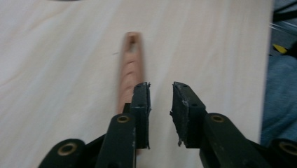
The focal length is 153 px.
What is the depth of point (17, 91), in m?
0.143
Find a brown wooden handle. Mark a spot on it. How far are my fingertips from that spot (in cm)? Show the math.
Where the fingertips would meet: at (161, 94), depth ≈ 11.4 cm
Brown wooden handle: at (130, 70), depth ≈ 14.8 cm
Ahead = object depth - fingertip depth = 14.8 - 11.4 = 3.4 cm
Right of the fingertips ≈ -2.7 cm
Down from the fingertips ≈ -2.1 cm
Straight-line distance = √(ahead² + right² + down²) = √(3.4² + (-2.7)² + (-2.1)²) = 4.8 cm
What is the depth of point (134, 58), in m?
0.155
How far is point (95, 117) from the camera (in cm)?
14.3
